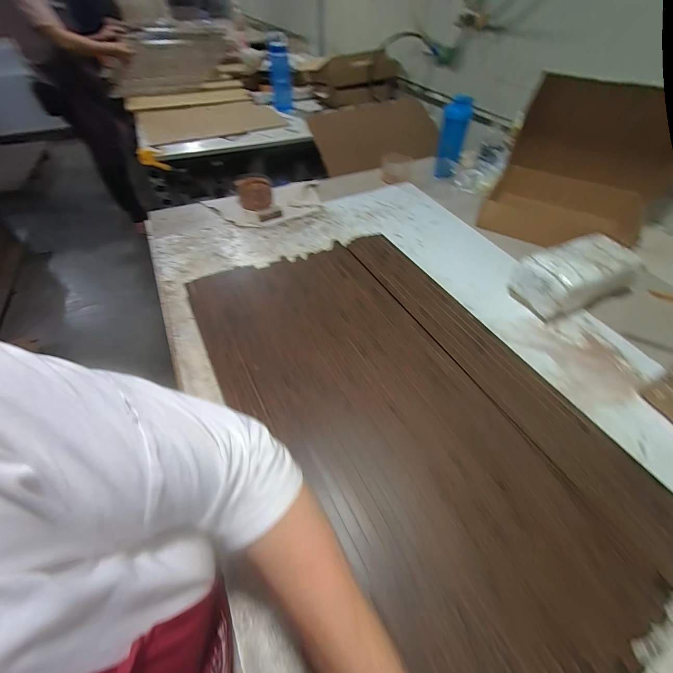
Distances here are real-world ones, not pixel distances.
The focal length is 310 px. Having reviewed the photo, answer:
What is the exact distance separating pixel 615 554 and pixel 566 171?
0.907 metres

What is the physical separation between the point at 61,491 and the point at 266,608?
0.333m

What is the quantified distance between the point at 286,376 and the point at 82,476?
358mm

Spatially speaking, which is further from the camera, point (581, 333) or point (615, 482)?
point (581, 333)

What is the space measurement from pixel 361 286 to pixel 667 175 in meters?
0.808

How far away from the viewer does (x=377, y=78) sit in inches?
64.20

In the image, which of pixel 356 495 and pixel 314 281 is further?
pixel 314 281

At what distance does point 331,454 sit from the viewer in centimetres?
42.1

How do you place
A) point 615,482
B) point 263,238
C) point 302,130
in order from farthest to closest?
point 302,130, point 263,238, point 615,482

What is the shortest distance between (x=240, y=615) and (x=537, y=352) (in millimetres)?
648

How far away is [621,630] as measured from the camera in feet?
1.064

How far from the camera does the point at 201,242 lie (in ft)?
2.752

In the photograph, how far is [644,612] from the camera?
0.331 m

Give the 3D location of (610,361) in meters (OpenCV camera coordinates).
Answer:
(0.530, 0.049, 0.591)

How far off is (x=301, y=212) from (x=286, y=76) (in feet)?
4.808

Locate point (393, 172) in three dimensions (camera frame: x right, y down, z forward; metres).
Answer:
(0.212, -0.603, 1.126)

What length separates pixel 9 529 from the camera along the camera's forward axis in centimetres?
11.9

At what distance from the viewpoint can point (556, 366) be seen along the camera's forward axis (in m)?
0.592

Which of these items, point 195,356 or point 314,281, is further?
point 314,281

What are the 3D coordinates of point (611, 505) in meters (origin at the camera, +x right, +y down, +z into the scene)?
(0.353, 0.217, 0.391)

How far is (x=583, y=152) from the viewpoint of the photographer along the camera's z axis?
79.4 centimetres

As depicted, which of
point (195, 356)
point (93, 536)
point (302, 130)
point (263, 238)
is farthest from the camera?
point (302, 130)

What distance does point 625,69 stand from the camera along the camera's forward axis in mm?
962
